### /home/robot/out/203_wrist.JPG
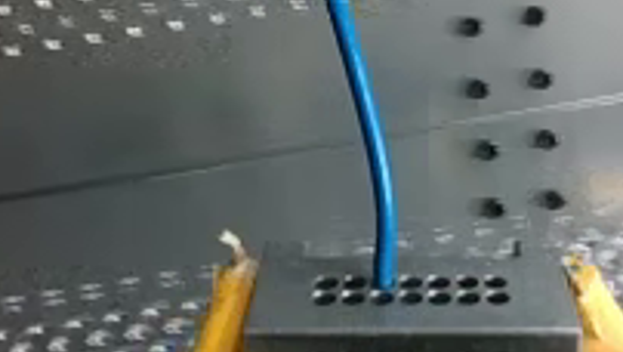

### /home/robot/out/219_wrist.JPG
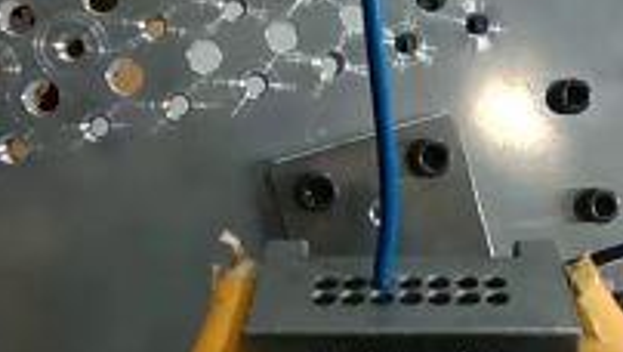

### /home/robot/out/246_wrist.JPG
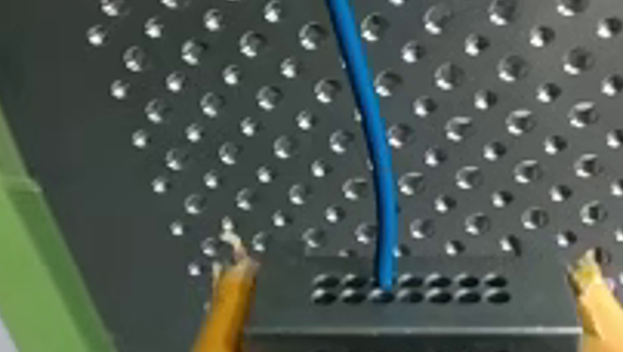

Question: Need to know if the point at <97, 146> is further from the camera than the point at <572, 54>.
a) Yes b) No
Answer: a

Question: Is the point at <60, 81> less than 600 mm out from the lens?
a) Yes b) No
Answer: a

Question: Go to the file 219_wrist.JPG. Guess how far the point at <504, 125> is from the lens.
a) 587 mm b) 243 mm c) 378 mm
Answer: b

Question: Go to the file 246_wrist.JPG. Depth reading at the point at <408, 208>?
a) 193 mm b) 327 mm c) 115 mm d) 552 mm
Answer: b

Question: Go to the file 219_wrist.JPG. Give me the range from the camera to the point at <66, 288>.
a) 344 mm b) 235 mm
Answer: b

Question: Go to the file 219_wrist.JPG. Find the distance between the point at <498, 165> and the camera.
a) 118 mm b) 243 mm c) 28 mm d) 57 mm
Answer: b

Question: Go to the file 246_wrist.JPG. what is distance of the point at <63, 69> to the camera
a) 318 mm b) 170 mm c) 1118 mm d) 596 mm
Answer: a

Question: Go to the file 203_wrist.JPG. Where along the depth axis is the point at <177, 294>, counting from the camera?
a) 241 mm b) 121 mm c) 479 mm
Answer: c

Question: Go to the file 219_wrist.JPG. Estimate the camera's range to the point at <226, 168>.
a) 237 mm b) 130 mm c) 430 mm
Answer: a

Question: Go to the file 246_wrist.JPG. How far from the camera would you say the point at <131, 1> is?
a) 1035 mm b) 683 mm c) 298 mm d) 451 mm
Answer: c

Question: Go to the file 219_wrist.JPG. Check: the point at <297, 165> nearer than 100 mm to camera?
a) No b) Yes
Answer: a

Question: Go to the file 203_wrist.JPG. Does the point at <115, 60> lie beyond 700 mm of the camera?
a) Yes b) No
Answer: b

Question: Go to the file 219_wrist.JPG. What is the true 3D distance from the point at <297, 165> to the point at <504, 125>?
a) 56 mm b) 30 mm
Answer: a

